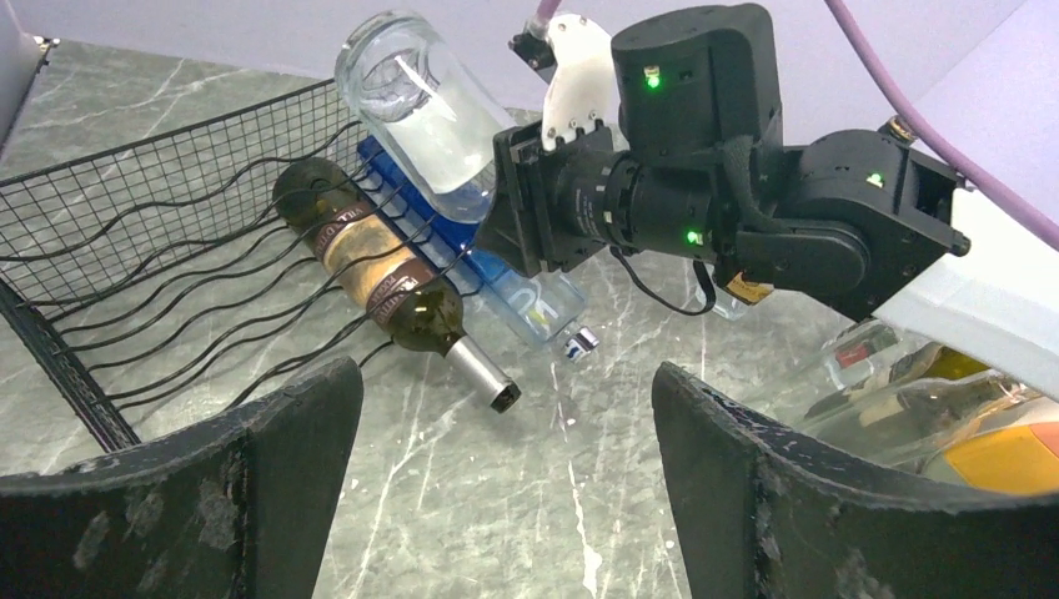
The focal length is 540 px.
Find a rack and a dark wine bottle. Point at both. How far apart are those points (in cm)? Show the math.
Rack: at (164, 281), depth: about 47.7 cm
Dark wine bottle: at (391, 283), depth: about 45.4 cm
Offset in the image plane: about 21.0 cm
Depth offset = 47.7 - 45.4 = 2.3 cm
Total distance = sqrt(offset in the image plane^2 + depth offset^2) = sqrt(21.0^2 + 2.3^2) = 21.1 cm
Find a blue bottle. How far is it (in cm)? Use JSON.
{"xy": [538, 305], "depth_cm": 50.3}
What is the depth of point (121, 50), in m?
0.596
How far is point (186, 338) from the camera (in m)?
0.459
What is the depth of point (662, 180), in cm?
28.7
